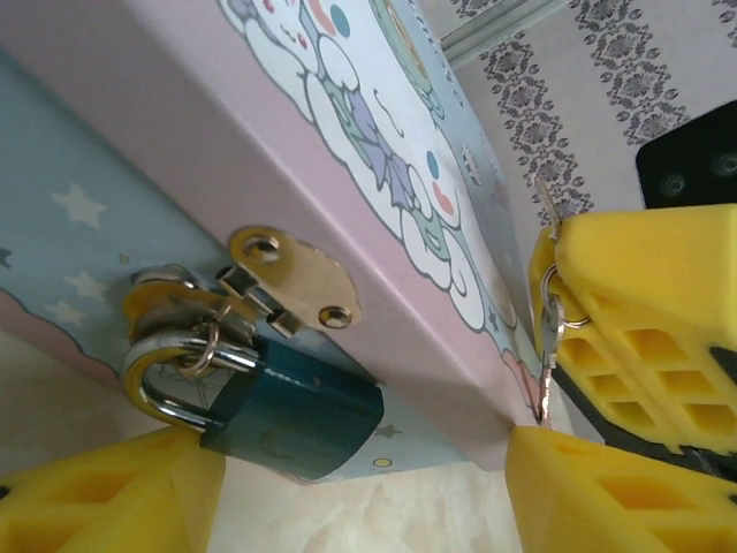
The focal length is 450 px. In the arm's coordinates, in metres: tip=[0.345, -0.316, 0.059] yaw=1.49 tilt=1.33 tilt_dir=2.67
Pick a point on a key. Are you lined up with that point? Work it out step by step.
Key: pixel (552, 334)
Going straight down, the gripper lands at: (364, 445)
Offset right in the image ≈ 0.022 m
Offset up in the image ≈ 0.026 m
Image right, in the arm's axes = (cos(yaw), sin(yaw)) = (cos(1.49), sin(1.49)) = (0.081, 0.997)
Image up, in the arm's axes = (-sin(yaw), cos(yaw)) = (-0.997, 0.081)
Move = offset right × image right + offset up × image up = 0.022 × (0.081, 0.997) + 0.026 × (-0.997, 0.081) = (-0.024, 0.024) m
New position = tip + move = (0.345, -0.316) + (-0.024, 0.024) = (0.321, -0.292) m
Distance to move = √((-0.024)² + 0.024²) = 0.034 m
Lined up (within 0.02 m)? 0.034 ≥ 0.02, so no
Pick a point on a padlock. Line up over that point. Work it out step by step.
Padlock: pixel (294, 403)
Going straight down, the gripper lands at: (364, 445)
Offset right in the image ≈ -0.027 m
Offset up in the image ≈ -0.001 m
Image right, in the arm's axes = (cos(yaw), sin(yaw)) = (cos(1.49), sin(1.49)) = (0.081, 0.997)
Image up, in the arm's axes = (-sin(yaw), cos(yaw)) = (-0.997, 0.081)
Move = offset right × image right + offset up × image up = -0.027 × (0.081, 0.997) + (-0.001) × (-0.997, 0.081) = (-0.001, -0.027) m
New position = tip + move = (0.345, -0.316) + (-0.001, -0.027) = (0.344, -0.343) m
Distance to move = √((-0.001)² + (-0.027)²) = 0.027 m
Already lined up (within 0.02 m)? 0.027 ≥ 0.02, so no
